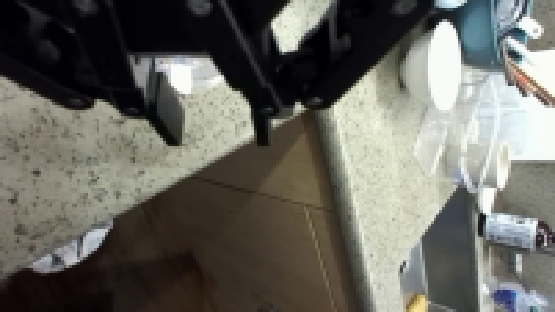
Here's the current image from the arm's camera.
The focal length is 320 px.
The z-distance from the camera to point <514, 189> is 0.872 meters.
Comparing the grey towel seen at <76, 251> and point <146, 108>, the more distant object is the grey towel seen at <76, 251>.
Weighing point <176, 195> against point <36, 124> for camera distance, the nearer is point <36, 124>.
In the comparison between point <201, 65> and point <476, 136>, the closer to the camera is point <201, 65>.
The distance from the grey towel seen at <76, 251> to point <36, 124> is 0.143 meters.
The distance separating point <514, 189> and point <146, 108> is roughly 1.032 meters.
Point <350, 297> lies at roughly 0.546 meters from the camera.
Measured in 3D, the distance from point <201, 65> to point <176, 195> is 0.789 meters.
